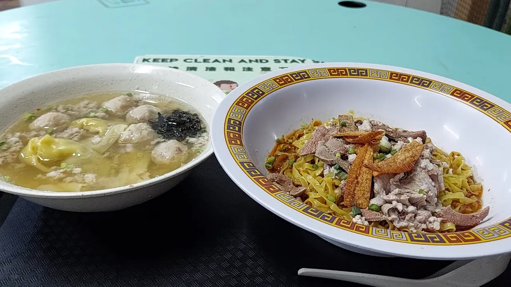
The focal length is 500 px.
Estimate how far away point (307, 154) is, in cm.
34.3
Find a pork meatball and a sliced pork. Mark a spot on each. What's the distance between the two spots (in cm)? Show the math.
Pork meatball: pixel (50, 121), depth: about 37.0 cm
Sliced pork: pixel (398, 133), depth: about 34.8 cm
Difference in the image plane: about 25.2 cm
Depth difference = 37.0 - 34.8 = 2.2 cm
Straight-line distance = sqrt(difference in the image plane^2 + depth difference^2) = sqrt(25.2^2 + 2.2^2) = 25.3 cm
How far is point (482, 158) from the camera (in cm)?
34.3
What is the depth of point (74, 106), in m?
0.39
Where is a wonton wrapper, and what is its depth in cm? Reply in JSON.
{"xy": [51, 151], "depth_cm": 33.7}
